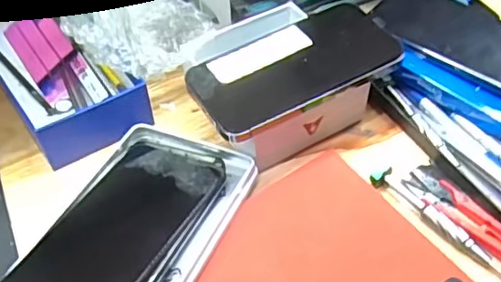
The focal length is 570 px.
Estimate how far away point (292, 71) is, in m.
0.40
